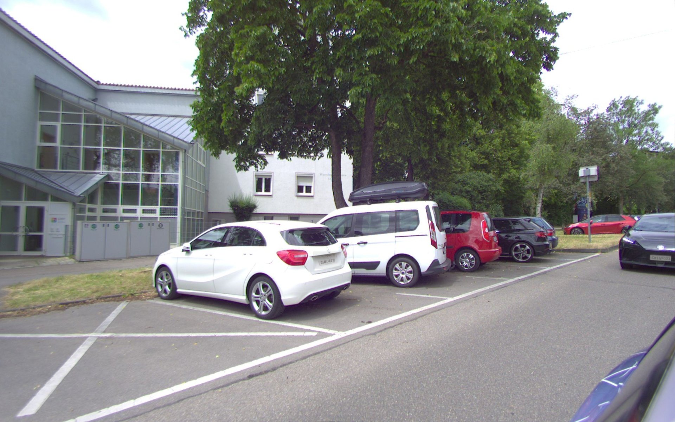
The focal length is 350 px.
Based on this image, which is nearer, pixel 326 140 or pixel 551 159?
pixel 326 140

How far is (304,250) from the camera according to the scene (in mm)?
5162

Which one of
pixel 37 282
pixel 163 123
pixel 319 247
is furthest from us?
pixel 163 123

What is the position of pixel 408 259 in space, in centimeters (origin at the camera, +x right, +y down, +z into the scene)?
(159, 106, 732)

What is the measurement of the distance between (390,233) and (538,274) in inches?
154

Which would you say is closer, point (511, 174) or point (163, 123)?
point (163, 123)

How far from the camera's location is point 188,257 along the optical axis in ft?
20.6

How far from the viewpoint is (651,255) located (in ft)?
28.0

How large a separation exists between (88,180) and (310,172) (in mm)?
12394

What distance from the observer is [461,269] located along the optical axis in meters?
9.42

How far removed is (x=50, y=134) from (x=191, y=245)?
16.1m

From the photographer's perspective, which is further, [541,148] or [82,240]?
[541,148]

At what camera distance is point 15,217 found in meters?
15.0

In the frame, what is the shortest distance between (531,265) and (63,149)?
21.8 m

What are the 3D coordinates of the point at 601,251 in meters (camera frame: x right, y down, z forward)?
(10.21, 1.62, 13.26)

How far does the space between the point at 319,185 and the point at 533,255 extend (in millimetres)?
14928

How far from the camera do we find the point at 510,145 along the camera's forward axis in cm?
3329

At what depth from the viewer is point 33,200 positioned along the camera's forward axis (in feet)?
46.3

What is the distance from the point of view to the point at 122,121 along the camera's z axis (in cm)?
1661

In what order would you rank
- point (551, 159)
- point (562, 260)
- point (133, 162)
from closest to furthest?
point (562, 260) → point (551, 159) → point (133, 162)

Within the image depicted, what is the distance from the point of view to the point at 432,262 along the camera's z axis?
7.17 m

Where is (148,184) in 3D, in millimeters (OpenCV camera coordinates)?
(-10638, -1249, 20146)

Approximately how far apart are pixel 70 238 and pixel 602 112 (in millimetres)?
37889
